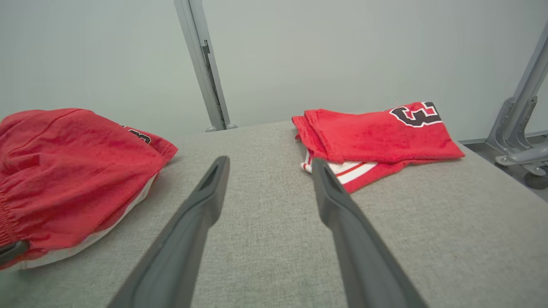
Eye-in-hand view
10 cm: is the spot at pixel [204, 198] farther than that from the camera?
No.
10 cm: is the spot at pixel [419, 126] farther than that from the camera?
Yes.
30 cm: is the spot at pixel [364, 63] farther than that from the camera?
Yes.
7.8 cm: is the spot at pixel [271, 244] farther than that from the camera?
Yes.
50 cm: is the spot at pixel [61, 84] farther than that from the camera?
Yes.
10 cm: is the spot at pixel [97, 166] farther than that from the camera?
Yes.
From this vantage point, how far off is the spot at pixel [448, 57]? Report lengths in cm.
Roughly 60.6 cm.
